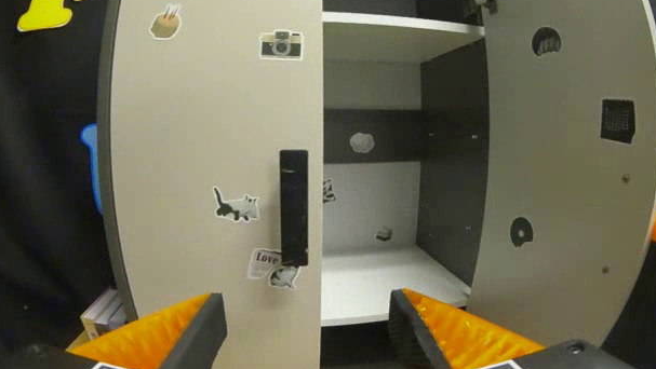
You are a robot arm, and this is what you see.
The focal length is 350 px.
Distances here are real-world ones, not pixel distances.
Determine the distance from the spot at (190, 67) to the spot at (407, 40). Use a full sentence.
The spot at (407, 40) lies at a distance from the spot at (190, 67) of about 334mm.
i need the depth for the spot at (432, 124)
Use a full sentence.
From the lens, the spot at (432, 124) is about 660mm away.
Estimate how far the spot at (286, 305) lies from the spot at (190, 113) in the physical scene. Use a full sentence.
The spot at (286, 305) lies at a distance from the spot at (190, 113) of about 301mm.
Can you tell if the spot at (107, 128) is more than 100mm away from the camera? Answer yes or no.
Yes.
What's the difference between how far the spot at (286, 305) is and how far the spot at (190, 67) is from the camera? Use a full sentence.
The depth offset of the spot at (286, 305) relative to the spot at (190, 67) is 86mm.
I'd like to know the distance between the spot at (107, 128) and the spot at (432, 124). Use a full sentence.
From the spot at (107, 128) to the spot at (432, 124) it is 572mm.
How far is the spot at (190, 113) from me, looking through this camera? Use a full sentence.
In camera coordinates, the spot at (190, 113) has a depth of 359mm.
